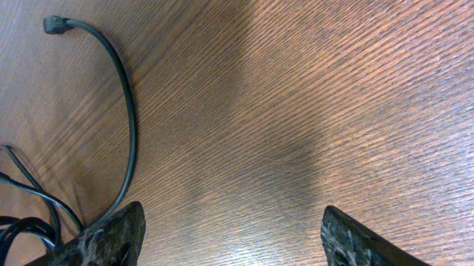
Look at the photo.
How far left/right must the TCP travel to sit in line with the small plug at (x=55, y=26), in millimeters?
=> Left 174 millimeters
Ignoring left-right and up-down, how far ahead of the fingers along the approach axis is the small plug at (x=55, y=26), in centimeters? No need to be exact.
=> 18 centimeters
